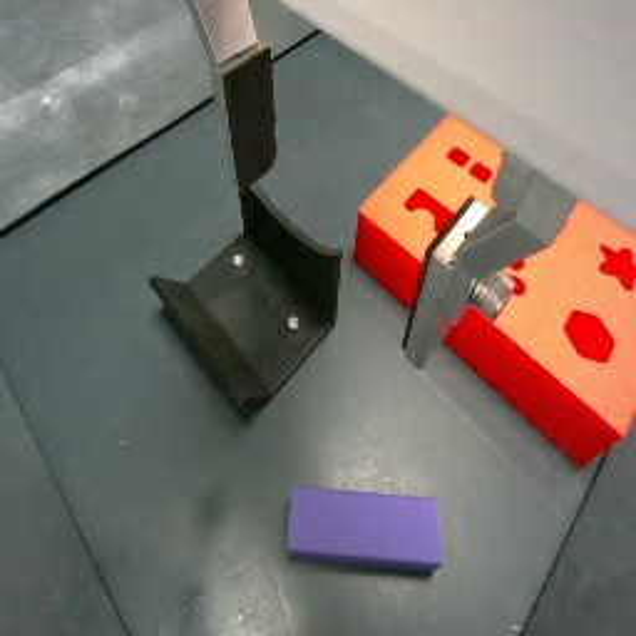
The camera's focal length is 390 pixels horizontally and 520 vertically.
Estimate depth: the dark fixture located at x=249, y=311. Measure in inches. 13.6 inches
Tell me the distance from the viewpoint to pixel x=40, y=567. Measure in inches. 9.3 inches
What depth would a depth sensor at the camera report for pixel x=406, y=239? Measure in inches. 12.8 inches
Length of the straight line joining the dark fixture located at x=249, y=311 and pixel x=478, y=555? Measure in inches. 8.9 inches
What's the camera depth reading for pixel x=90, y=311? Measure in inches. 13.8 inches
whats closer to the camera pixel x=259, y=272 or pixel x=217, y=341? Pixel x=217, y=341
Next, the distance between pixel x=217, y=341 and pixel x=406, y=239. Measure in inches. 6.6 inches
